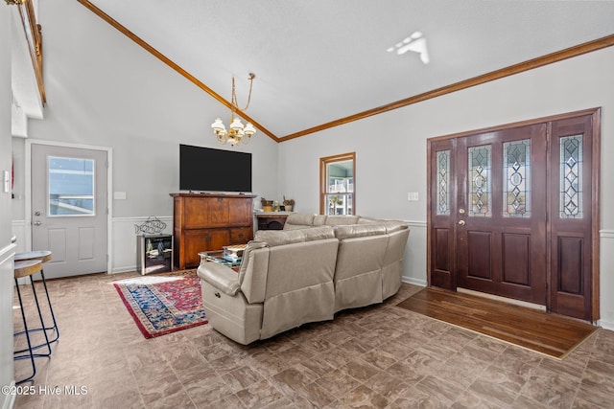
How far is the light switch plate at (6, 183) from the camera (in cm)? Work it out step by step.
Endpoints: (6, 170), (7, 193)
Actual size ≈ 12.9 cm
Apparent size = √((7 − 6)² + (193 − 170)²) = 23 px
Focal length ≈ 310 px
Depth = focal length × actual size ÷ apparent size = 310 × 12.9 ÷ 23 = 173.9 cm
